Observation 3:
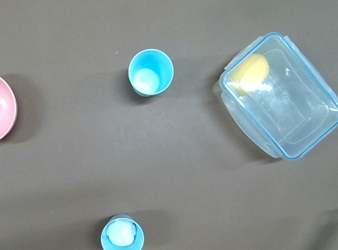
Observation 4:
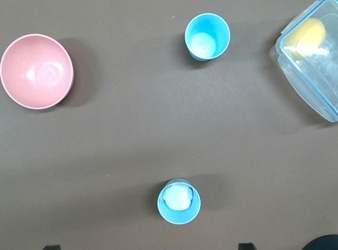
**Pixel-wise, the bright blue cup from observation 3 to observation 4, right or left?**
right

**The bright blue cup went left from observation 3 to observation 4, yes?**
no

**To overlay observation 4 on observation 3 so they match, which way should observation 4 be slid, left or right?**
left

